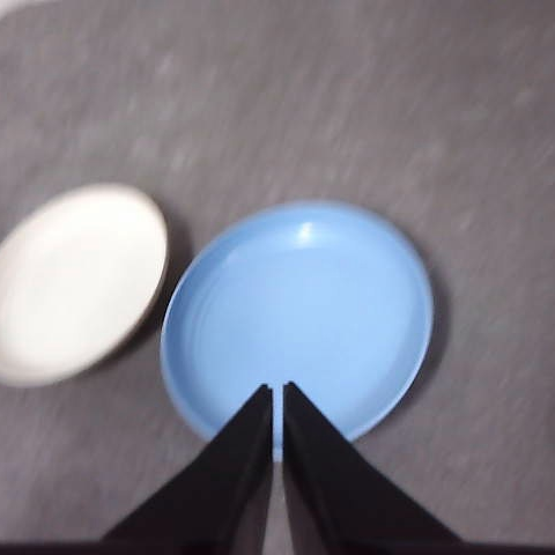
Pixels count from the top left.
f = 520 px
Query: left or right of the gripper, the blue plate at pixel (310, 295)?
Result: right
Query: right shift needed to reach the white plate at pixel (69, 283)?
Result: no
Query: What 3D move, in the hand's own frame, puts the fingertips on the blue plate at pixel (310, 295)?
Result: right by 0.027 m, down by 0.088 m, forward by 0.265 m
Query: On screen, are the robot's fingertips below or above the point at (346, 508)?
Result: above
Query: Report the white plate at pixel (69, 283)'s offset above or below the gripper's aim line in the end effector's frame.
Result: down by 0.111 m
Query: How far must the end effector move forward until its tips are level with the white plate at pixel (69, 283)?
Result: 0.346 m
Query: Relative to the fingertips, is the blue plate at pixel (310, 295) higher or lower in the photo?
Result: higher
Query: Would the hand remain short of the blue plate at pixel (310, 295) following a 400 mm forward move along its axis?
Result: no
